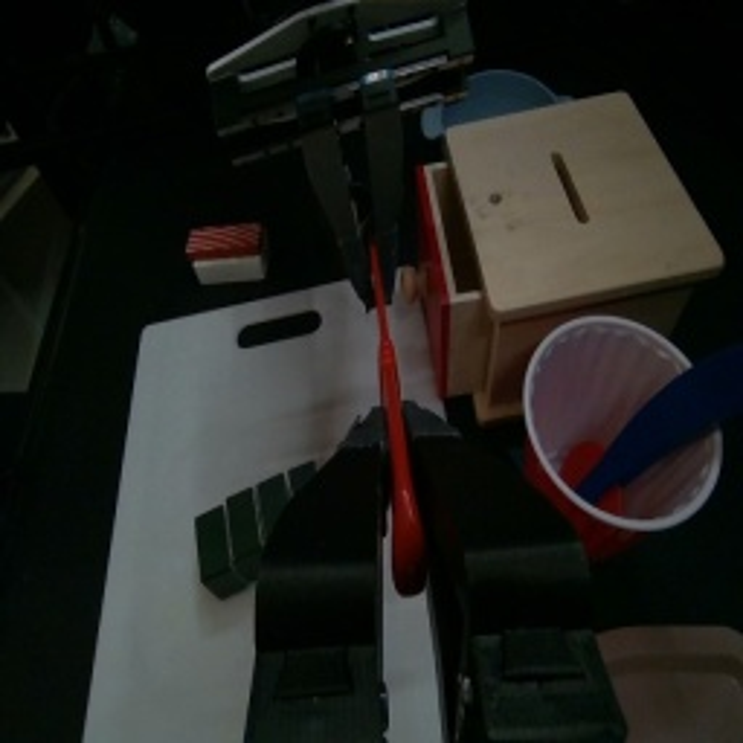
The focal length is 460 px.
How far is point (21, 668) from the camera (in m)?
0.32
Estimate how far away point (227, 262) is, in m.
0.43
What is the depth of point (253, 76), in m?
0.23
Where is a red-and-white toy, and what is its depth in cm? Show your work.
Pixel: (227, 253)
Opposite edges: (187, 253), (262, 253)
Size in the image = 262 - 187 = 75 px
Actual size ≈ 7.5 cm
Depth = focal length · actual size / size in the image = 460 · 7.5 / 75 = 46.0 cm
